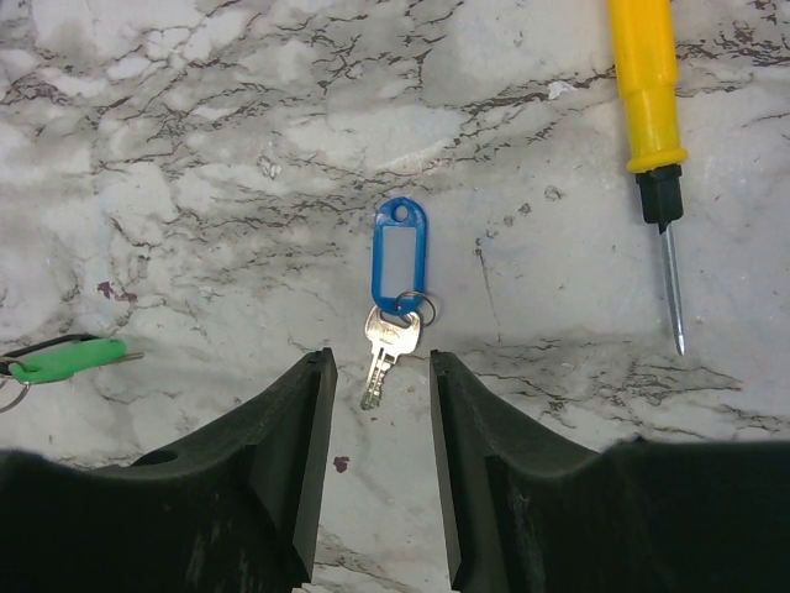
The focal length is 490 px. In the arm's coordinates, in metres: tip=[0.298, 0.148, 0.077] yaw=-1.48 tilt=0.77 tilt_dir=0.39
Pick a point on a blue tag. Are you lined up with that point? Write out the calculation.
Blue tag: pixel (401, 222)
Where the gripper would land if lowered straight down: (424, 325)
Gap right in the picture ≈ -0.008 m
Gap up in the picture ≈ 0.043 m
Picture right, in the arm's axes = (cos(yaw), sin(yaw)) = (cos(-1.48), sin(-1.48)) = (0.091, -0.996)
Picture up, in the arm's axes = (-sin(yaw), cos(yaw)) = (0.996, 0.091)
Move = gap right × picture right + gap up × picture up = -0.008 × (0.091, -0.996) + 0.043 × (0.996, 0.091) = (0.042, 0.012) m
New position = tip + move = (0.298, 0.148) + (0.042, 0.012) = (0.340, 0.160) m
Distance to move = √(0.042² + 0.012²) = 0.044 m
Lined up (within 0.02 m)? 0.044 ≥ 0.02, so no
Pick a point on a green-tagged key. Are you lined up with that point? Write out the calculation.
Green-tagged key: pixel (56, 365)
Where the gripper would land if lowered straight down: (424, 325)
Gap right in the picture ≈ -0.160 m
Gap up in the picture ≈ -0.018 m
Picture right, in the arm's axes = (cos(yaw), sin(yaw)) = (cos(-1.48), sin(-1.48)) = (0.091, -0.996)
Picture up, in the arm's axes = (-sin(yaw), cos(yaw)) = (0.996, 0.091)
Move = gap right × picture right + gap up × picture up = -0.160 × (0.091, -0.996) + (-0.018) × (0.996, 0.091) = (-0.032, 0.158) m
New position = tip + move = (0.298, 0.148) + (-0.032, 0.158) = (0.266, 0.306) m
Distance to move = √((-0.032)² + 0.158²) = 0.161 m
Lined up (within 0.02 m)? 0.161 ≥ 0.02, so no
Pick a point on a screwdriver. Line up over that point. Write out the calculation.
Screwdriver: pixel (646, 62)
Where the gripper would land if lowered straight down: (424, 325)
Gap right in the picture ≈ 0.079 m
Gap up in the picture ≈ 0.093 m
Picture right, in the arm's axes = (cos(yaw), sin(yaw)) = (cos(-1.48), sin(-1.48)) = (0.091, -0.996)
Picture up, in the arm's axes = (-sin(yaw), cos(yaw)) = (0.996, 0.091)
Move = gap right × picture right + gap up × picture up = 0.079 × (0.091, -0.996) + 0.093 × (0.996, 0.091) = (0.100, -0.070) m
New position = tip + move = (0.298, 0.148) + (0.100, -0.070) = (0.398, 0.078) m
Distance to move = √(0.100² + (-0.070)²) = 0.122 m
Lined up already (within 0.02 m)? 0.122 ≥ 0.02, so no
